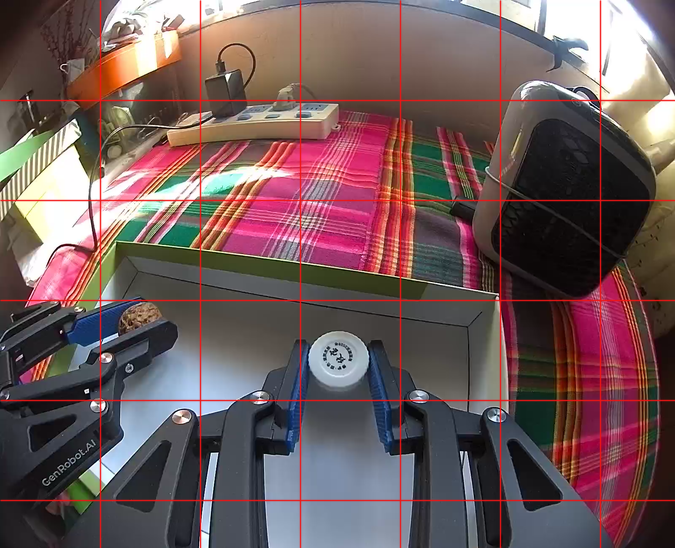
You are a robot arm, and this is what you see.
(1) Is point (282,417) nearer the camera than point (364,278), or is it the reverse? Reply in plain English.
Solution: Point (282,417) is nearer the lens.
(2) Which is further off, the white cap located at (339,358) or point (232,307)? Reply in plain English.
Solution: It's point (232,307).
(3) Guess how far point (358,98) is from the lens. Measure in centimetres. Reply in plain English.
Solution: Approximately 34.9 cm.
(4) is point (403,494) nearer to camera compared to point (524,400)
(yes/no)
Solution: Yes.
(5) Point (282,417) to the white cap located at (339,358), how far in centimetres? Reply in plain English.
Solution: It comes to 4.2 cm.
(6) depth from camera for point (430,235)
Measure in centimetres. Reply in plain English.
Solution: Roughly 17.8 cm.
